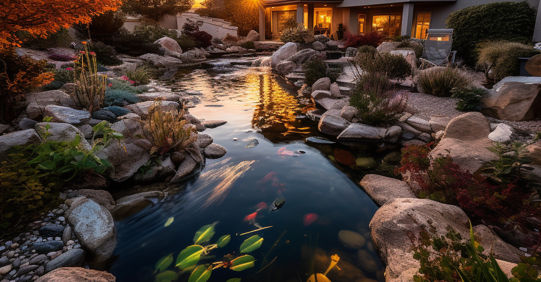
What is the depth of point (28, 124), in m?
4.55
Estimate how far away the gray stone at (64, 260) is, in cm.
275.2
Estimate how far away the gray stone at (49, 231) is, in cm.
296.9
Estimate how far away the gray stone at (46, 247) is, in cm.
278.3
